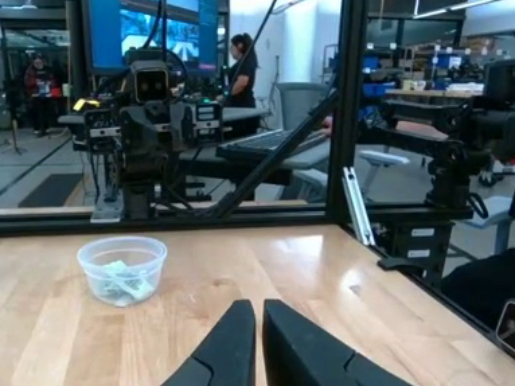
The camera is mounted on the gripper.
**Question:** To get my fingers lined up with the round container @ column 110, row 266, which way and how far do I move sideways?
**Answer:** Left: 13.8 centimetres

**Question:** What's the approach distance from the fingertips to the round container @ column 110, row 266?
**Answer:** About 38.7 centimetres

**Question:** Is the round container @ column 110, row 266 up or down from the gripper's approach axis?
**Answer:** Down

